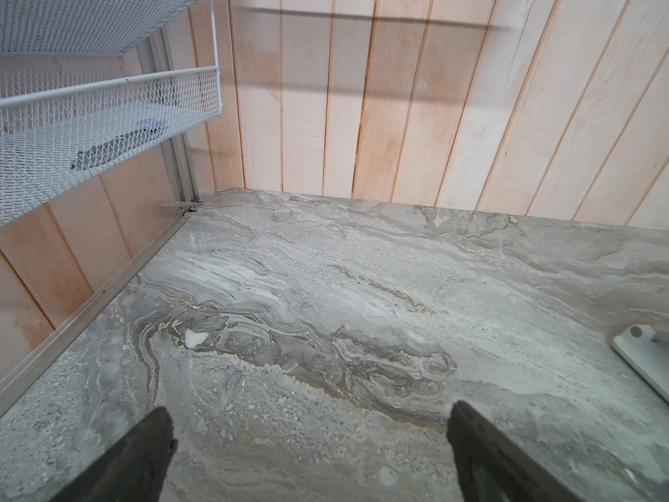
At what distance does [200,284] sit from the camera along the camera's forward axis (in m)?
0.293

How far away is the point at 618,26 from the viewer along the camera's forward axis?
0.369m

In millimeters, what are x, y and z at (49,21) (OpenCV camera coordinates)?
(-233, -176, 214)

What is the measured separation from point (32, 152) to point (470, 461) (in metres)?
0.261

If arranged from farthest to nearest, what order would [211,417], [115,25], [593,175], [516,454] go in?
[593,175] → [115,25] → [211,417] → [516,454]

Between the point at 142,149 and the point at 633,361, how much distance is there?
17.84 inches

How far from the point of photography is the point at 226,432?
0.185m

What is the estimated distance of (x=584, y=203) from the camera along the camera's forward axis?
18.61 inches

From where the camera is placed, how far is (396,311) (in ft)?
0.952

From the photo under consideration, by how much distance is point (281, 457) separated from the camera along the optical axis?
0.178 meters

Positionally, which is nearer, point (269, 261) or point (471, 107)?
point (269, 261)

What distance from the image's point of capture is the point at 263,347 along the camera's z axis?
241 mm

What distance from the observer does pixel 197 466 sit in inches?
6.58

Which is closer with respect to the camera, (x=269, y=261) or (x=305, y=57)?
(x=269, y=261)

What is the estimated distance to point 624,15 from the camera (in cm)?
36.4

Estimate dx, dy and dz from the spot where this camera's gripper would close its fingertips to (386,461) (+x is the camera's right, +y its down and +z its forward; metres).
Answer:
(0.042, 0.075, 0.091)

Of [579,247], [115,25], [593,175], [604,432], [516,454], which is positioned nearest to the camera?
[516,454]

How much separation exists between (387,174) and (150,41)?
1.241ft

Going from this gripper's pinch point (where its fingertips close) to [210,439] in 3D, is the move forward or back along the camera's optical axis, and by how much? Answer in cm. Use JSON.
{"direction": "forward", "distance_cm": 8.8}

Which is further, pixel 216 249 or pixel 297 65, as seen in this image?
pixel 297 65

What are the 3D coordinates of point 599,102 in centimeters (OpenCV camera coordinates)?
(34.4, -18.1, 40.7)

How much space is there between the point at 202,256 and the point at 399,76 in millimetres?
345

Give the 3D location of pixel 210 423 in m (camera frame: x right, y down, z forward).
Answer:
(-0.088, 0.114, 0.188)

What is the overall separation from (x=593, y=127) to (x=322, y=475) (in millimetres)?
522

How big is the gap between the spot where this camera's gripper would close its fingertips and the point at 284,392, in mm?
132

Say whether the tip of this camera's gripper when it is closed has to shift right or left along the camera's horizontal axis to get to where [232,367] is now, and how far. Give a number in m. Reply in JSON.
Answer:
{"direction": "left", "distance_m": 0.075}

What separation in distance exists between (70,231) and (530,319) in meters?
0.502
